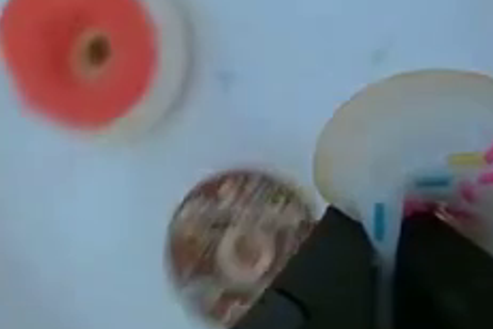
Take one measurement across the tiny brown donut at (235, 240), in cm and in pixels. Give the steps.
Physical span ~ 4.7 cm
Edge pixels: (181, 298), (277, 178)
Span in pixels = sqrt((277 - 181)**2 + (298 - 178)**2) = 154 px
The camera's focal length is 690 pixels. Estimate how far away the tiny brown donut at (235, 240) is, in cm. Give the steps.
Distance from the camera = focal length * physical span / span in pixels = 690 * 4.7 / 154 = 21.1 cm
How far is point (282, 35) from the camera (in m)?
0.20
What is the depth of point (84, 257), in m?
0.21
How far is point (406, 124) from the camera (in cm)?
10.1
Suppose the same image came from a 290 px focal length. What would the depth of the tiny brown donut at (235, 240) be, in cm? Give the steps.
Distance from the camera = focal length * physical span / span in pixels = 290 * 4.7 / 154 = 8.9 cm
